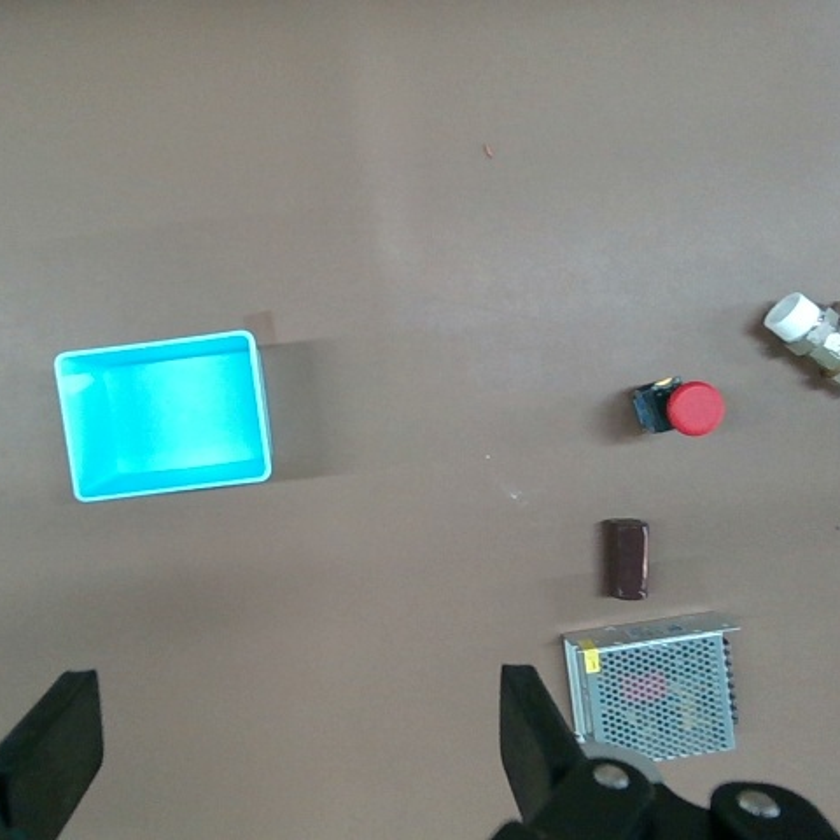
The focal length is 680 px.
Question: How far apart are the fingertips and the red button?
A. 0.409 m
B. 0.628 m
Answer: A. 0.409 m

